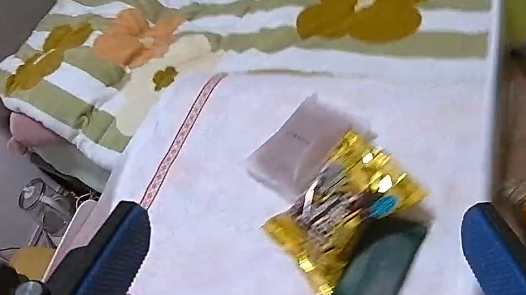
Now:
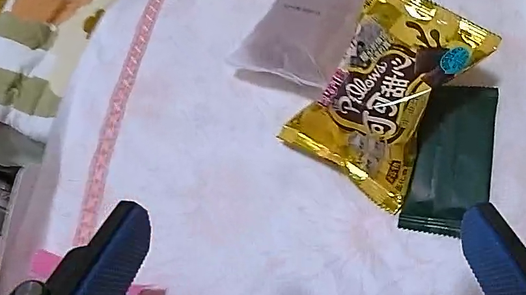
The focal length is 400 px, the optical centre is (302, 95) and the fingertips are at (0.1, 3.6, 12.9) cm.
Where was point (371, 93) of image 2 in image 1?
[318, 217]
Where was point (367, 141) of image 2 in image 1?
[312, 247]
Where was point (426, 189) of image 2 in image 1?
[349, 288]
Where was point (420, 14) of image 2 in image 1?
[372, 164]
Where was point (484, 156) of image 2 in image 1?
[399, 275]
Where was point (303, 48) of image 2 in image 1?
[291, 168]
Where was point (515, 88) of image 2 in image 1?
[445, 226]
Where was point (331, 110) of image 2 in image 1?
[294, 221]
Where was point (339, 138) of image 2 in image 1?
[298, 239]
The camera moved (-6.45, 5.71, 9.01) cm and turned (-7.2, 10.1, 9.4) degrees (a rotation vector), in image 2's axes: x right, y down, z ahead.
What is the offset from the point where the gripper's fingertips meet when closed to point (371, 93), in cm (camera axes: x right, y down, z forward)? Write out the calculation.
In image 1: (318, 217)
Lens distortion: small
Corrected for the turn = (318, 217) rotated by (7.2, -10.1, -9.4) degrees = (263, 166)
Disparity in x = 263 − 371 = -108 px
Pixels from centre = 263 − 302 = -39 px
Depth = (focal length × move right − pixels from centre × move ahead) ÷ disparity = (400 × (-6.45) − (-39) × 9.01) ÷ (-108) = (-2580 − (-351.39)) ÷ (-108) = -2228.61 ÷ (-108) = 20.6 cm
Right of the camera = (x − centre x) × depth ÷ focal length = (371 − 302) × 20.6 ÷ 400 = 3.6 cm
Down from the camera = (y − centre y) × depth ÷ focal length = (93 − 95) × 20.6 ÷ 400 = -0.1 cm
From the fingertips = (right, down, depth) − fingertips = (3.6, -0.1, 20.6) − (0.1, 3.6, 12.9) = (3.5, -3.7, 7.7) cm
Between the fingers? no
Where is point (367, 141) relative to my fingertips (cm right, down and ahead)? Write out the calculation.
In image 1: (312, 247)
Lens distortion: small
Corrected for the turn = (312, 247) rotated by (7.2, -10.1, -9.4) degrees = (262, 195)
Disparity in x = 262 − 367 = -105 px
Pixels from centre = 262 − 302 = -40 px
Depth = (focal length × move right − pixels from centre × move ahead) ÷ disparity = (400 × (-6.45) − (-40) × 9.01) ÷ (-105) = (-2580 − (-360.4)) ÷ (-105) = -2219.6 ÷ (-105) = 21.1 cm
Right of the camera = (x − centre x) × depth ÷ focal length = (367 − 302) × 21.1 ÷ 400 = 3.4 cm
Down from the camera = (y − centre y) × depth ÷ focal length = (141 − 95) × 21.1 ÷ 400 = 2.4 cm
From the fingertips = (right, down, depth) − fingertips = (3.4, 2.4, 21.1) − (0.1, 3.6, 12.9) = (3.3, -1.2, 8.2) cm
Between the fingers? no
